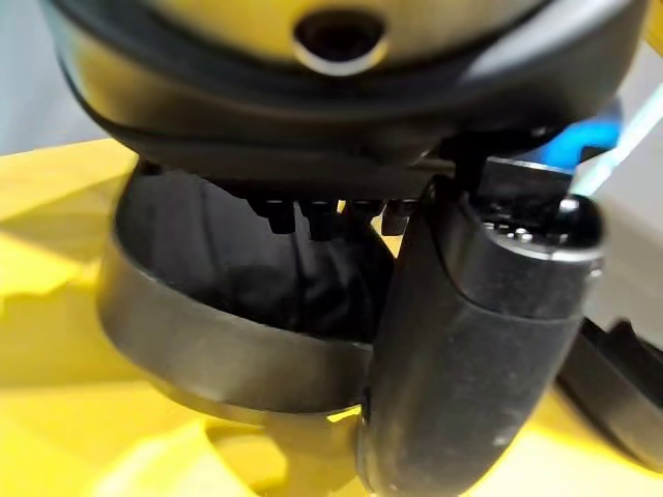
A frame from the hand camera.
> Distance of point (628, 433) from camera < 100 millimeters?
no
> Find which of point (413, 354) and point (205, 311) lies farther from the camera.
point (205, 311)
> Depth to point (303, 355), please. Use mm. No need to be exact.
107 millimeters
> Work out how far point (413, 410) is from point (303, 355). Use mm. No need to be exact.
46 millimeters
> I'd like the distance from the camera to point (294, 370). Use mm. No need to be exact.
109 millimeters
